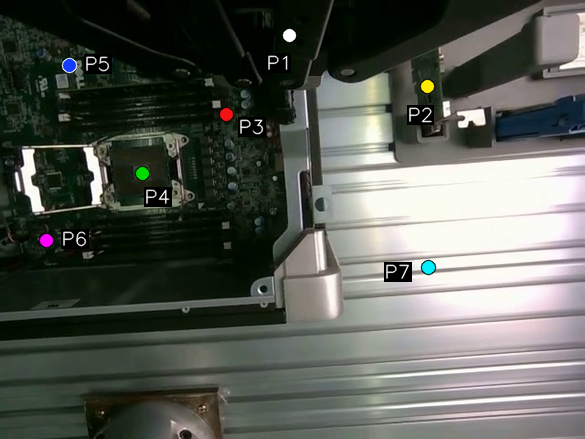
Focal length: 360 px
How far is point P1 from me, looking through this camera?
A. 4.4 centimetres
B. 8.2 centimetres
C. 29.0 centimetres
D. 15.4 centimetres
B.
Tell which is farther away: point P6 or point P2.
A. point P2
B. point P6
B.
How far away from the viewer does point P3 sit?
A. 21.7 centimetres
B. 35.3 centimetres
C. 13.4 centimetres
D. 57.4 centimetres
B.
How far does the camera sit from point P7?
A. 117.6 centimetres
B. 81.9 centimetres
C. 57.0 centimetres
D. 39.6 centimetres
D.
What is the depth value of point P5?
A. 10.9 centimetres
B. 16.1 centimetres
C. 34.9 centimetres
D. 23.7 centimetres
C.
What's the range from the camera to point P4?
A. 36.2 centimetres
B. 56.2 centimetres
A.
